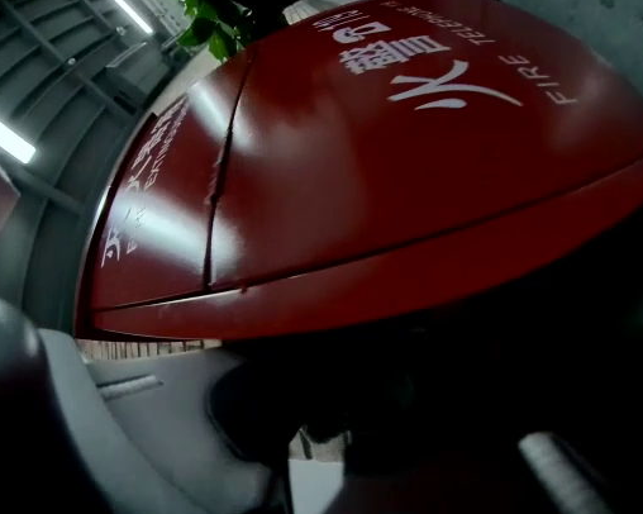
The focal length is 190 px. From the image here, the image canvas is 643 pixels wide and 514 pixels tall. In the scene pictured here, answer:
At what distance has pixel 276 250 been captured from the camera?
56 mm

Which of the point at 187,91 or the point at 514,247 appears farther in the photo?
the point at 187,91

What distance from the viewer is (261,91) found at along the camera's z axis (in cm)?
9.2

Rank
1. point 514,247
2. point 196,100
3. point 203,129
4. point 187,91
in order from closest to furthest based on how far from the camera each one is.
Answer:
point 514,247
point 203,129
point 196,100
point 187,91

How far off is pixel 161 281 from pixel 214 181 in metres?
0.053

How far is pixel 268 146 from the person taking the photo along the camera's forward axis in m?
0.072

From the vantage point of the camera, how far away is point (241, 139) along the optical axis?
8.2cm

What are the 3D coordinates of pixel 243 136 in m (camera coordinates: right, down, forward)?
(-0.041, -0.060, 0.082)

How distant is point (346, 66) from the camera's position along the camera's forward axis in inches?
2.79

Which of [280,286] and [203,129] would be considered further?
[203,129]

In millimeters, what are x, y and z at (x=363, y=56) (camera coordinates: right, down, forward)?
(21, -108, 69)

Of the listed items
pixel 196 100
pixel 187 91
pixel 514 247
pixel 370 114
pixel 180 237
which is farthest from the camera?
pixel 187 91

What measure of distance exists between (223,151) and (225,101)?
6.7 centimetres

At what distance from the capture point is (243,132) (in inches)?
3.28

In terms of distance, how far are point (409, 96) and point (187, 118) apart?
0.603ft

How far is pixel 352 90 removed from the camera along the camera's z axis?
6.4 centimetres

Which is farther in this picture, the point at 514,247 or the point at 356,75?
the point at 356,75

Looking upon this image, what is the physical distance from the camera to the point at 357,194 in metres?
0.051

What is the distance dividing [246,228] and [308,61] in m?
0.118

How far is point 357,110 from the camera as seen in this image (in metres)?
0.060

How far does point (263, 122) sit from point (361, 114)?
0.050 m

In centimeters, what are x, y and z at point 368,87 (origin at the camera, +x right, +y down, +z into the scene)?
(1.9, -7.2, 6.1)

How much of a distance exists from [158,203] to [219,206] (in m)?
0.066
